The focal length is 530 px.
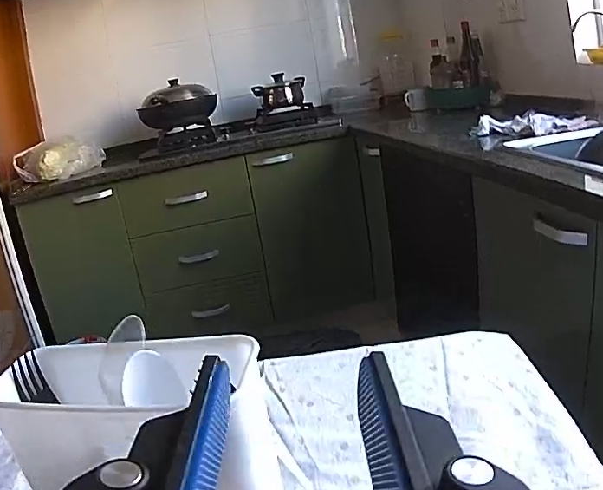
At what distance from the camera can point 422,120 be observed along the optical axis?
1.70 m

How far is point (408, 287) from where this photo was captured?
65.28 inches

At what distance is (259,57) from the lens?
2298 millimetres

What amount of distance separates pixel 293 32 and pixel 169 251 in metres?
1.15

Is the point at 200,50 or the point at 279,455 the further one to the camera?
the point at 200,50

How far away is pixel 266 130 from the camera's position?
78.44 inches

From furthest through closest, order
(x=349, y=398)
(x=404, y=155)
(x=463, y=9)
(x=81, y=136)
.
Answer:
1. (x=81, y=136)
2. (x=463, y=9)
3. (x=404, y=155)
4. (x=349, y=398)

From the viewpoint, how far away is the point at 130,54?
7.171 feet

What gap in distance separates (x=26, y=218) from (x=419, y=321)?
4.634 ft

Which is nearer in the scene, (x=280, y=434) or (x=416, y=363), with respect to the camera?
(x=280, y=434)

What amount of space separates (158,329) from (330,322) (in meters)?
0.68

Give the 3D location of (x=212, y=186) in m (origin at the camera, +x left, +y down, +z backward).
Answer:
(0.314, -0.206, -1.870)

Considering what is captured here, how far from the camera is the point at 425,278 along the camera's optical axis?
1482 mm

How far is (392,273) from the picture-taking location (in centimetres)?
179.3

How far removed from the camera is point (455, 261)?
1.24 meters

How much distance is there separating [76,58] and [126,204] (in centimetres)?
85.1

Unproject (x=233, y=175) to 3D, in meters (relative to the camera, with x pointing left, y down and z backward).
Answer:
(0.240, -0.245, -1.871)

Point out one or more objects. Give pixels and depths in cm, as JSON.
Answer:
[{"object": "holder", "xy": [84, 417], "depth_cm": 22.1}]
